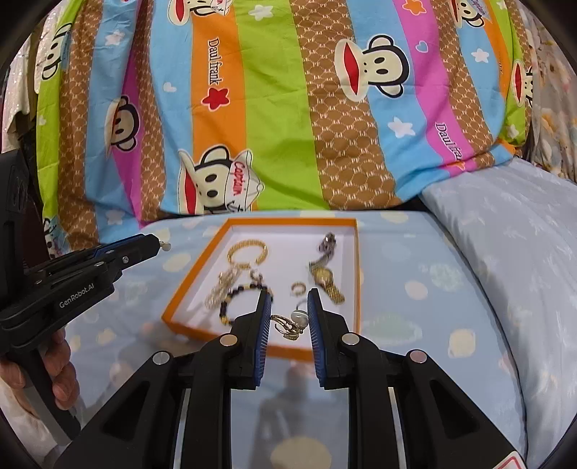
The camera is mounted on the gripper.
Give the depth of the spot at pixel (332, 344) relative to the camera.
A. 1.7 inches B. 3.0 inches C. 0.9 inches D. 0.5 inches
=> B
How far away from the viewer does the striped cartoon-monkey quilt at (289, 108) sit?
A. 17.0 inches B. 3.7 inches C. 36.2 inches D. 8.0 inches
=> A
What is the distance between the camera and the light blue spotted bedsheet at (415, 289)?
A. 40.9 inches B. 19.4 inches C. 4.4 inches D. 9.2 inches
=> D
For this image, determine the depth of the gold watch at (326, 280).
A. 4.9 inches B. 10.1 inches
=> B
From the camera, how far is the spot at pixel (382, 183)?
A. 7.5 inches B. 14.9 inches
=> B
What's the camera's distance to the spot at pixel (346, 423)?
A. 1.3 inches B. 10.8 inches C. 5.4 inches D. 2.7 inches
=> C
